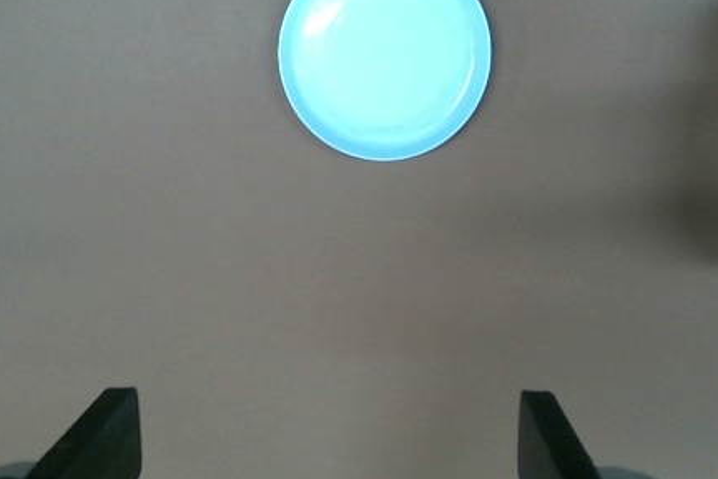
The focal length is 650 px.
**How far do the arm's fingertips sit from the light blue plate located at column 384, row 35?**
The fingertips are 0.450m from the light blue plate located at column 384, row 35.

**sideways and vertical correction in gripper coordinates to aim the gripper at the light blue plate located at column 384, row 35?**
To center the light blue plate located at column 384, row 35 on the tool axis, the gripper moves 0.023m to the right and 0.156m up.

